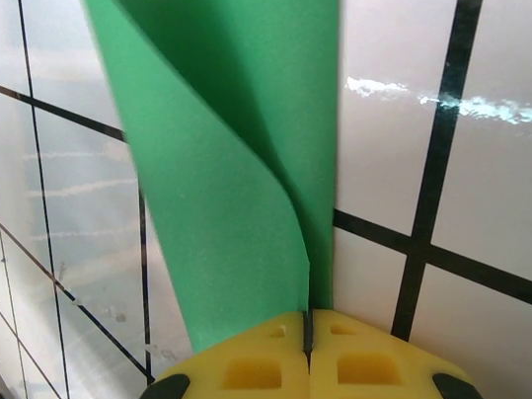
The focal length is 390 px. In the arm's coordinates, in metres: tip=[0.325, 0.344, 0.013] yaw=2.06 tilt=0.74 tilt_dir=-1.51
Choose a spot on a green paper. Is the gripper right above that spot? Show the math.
Green paper: at (220, 63)
Spot straight below the gripper: (316, 327)
Gap right in the picture: about -0.019 m
Gap up in the picture: about 0.063 m
Picture right, in the arm's axes = (cos(yaw), sin(yaw)) = (cos(2.06), sin(2.06)) = (-0.470, 0.883)
Picture up, in the arm's axes = (-sin(yaw), cos(yaw)) = (-0.883, -0.470)
Move = gap right * picture right + gap up * picture up = -0.019 * (-0.470, 0.883) + 0.063 * (-0.883, -0.470) = (-0.047, -0.046) m
New position = tip + move = (0.325, 0.344) + (-0.047, -0.046) = (0.278, 0.298) m
Distance to move = sqrt((-0.047)^2 + (-0.046)^2) = 0.066 m
Lined up (within 0.02 m)? 0.066 >= 0.02, so no
